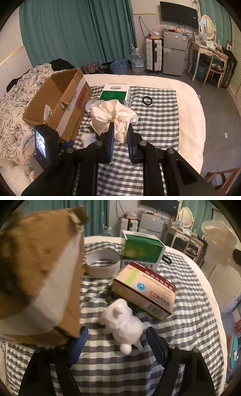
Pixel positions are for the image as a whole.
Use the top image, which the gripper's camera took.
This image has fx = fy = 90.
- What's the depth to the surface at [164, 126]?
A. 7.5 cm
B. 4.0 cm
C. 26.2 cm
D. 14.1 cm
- C.
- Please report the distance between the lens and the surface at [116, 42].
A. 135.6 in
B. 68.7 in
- B.
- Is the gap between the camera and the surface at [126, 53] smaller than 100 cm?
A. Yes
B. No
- B.
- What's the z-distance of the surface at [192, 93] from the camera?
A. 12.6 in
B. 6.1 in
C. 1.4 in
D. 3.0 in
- A.
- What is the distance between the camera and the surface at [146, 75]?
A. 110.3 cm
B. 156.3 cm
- B.
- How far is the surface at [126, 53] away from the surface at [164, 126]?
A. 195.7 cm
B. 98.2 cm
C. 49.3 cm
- A.
